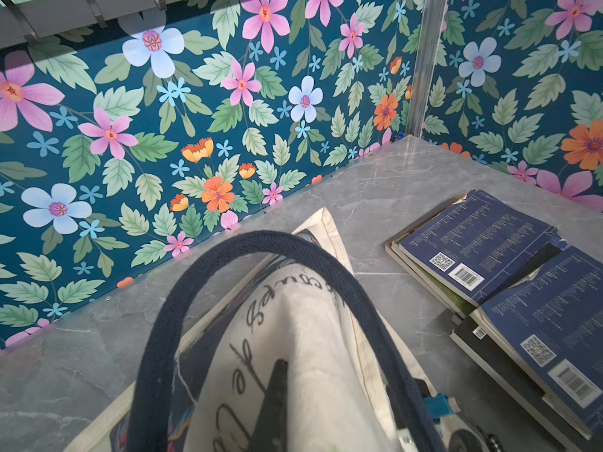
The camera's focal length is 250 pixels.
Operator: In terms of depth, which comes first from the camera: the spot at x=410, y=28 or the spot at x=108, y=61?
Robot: spot at x=108, y=61
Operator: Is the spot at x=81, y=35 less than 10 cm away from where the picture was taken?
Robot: No.
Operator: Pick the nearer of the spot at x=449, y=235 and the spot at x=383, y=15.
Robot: spot at x=449, y=235
